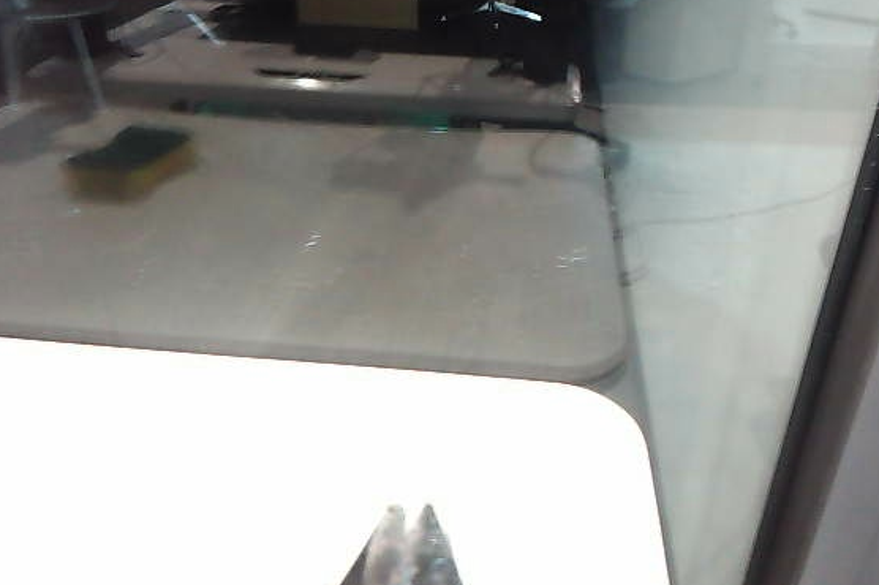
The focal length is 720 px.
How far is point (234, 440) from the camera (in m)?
0.390
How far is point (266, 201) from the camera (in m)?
0.670
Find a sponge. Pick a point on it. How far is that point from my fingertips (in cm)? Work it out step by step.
Where the fingertips would meet: at (414, 506), depth: about 9.6 cm
Sponge: at (122, 169), depth: about 69.2 cm
Forward = object depth - fingertip depth = 69.2 - 9.6 = 59.6 cm
Right of the fingertips: about -33.5 cm
Down from the fingertips: about -9.2 cm
Total distance = sqrt(forward^2 + right^2 + down^2) = sqrt(59.6^2 + (-33.5)^2 + (-9.2)^2) = 69.0 cm
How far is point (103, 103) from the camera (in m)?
0.909
